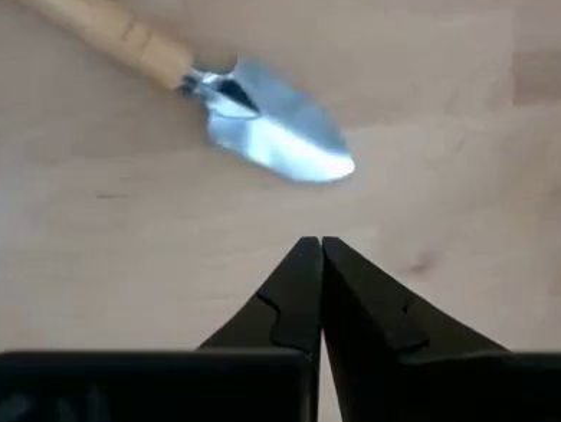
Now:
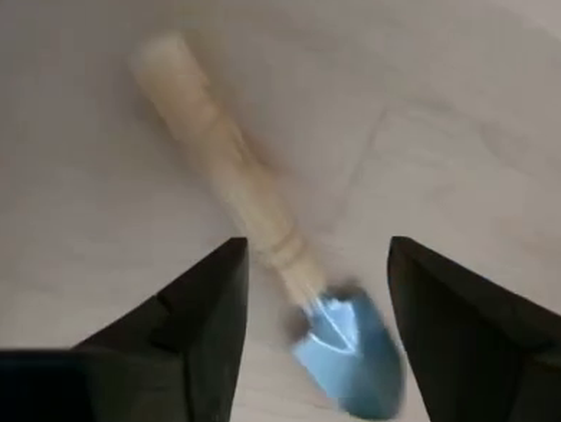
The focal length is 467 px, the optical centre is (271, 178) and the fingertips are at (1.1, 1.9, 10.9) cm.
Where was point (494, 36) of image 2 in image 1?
out of view
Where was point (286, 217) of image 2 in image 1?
[121, 9]
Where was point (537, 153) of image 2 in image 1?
out of view
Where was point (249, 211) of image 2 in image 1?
[76, 7]
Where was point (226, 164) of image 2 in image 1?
out of view
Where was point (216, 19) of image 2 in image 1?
out of view
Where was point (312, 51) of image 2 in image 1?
out of view
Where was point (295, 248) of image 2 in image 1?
[143, 32]
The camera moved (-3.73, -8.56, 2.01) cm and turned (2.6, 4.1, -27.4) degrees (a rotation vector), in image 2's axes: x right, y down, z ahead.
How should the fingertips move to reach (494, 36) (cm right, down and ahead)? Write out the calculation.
Same point in image 1: out of view, so can't triangulate
Estimated depth ≈ 16.6 cm
Right of the camera = (x - centre x) * depth / focal length = (494 - 271) * 16.6 / 467 = 7.9 cm
Down from the camera = (y - centre y) * depth / focal length = (36 - 178) * 16.6 / 467 = -5.0 cm
From the fingertips = (right, down, depth) - fingertips = (7.9, -5.0, 16.6) - (1.1, 1.9, 10.9) = (6.8, -6.9, 5.7) cm
Between the fingers? no
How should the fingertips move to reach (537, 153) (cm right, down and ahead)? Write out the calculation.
Same point in image 1: out of view, so can't triangulate
Estimated depth ≈ 18.3 cm
Right of the camera = (x - centre x) * depth / focal length = (537 - 271) * 18.3 / 467 = 10.4 cm
Down from the camera = (y - centre y) * depth / focal length = (153 - 178) * 18.3 / 467 = -1.0 cm
From the fingertips = (right, down, depth) - fingertips = (10.4, -1.0, 18.3) - (1.1, 1.9, 10.9) = (9.3, -2.9, 7.4) cm
Between the fingers? no
